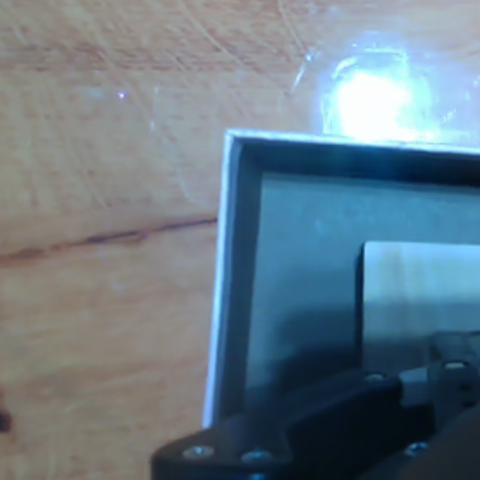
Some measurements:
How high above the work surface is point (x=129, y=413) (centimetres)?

0.0 cm

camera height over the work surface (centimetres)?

30.1 cm

